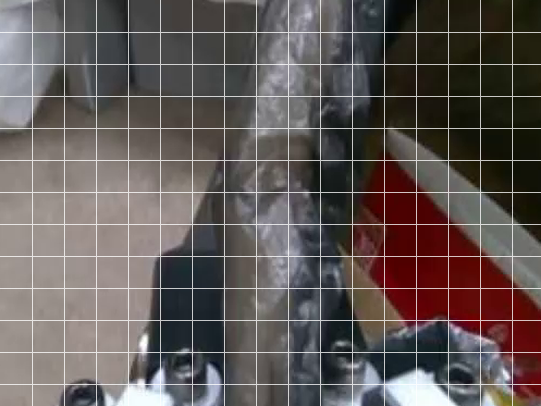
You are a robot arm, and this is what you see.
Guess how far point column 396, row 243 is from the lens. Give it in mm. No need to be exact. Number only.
269

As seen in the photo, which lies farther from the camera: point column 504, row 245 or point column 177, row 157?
point column 177, row 157

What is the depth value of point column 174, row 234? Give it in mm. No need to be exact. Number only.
730

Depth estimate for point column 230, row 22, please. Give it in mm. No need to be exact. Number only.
802

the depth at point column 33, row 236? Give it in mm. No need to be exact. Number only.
698

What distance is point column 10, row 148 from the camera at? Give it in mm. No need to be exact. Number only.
783

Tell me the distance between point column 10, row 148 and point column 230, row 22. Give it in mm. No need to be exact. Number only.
371

